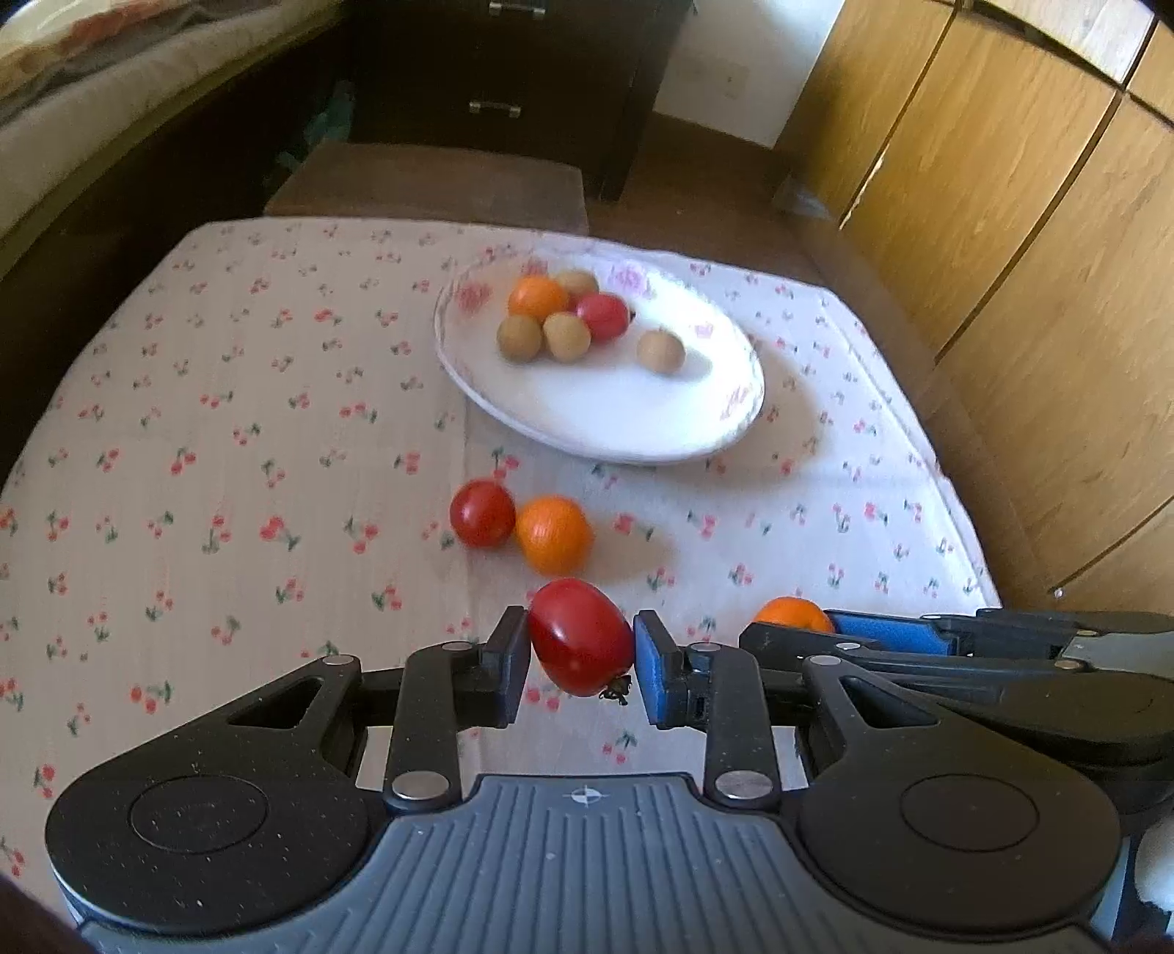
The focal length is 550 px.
Does the part of the cherry-print cloth @ (x=230, y=488) lie within pixel columns 0 to width / 2?
Yes.
If tape were laid horizontally from the left edge of the picture, which would it reach only using more tape, the wooden stool @ (x=352, y=180) or the red tomato @ (x=585, y=643)?
The red tomato.
Reading this image like a line of English text, which would you reach first, the red tomato @ (x=585, y=643) or the wooden stool @ (x=352, y=180)?
The wooden stool.
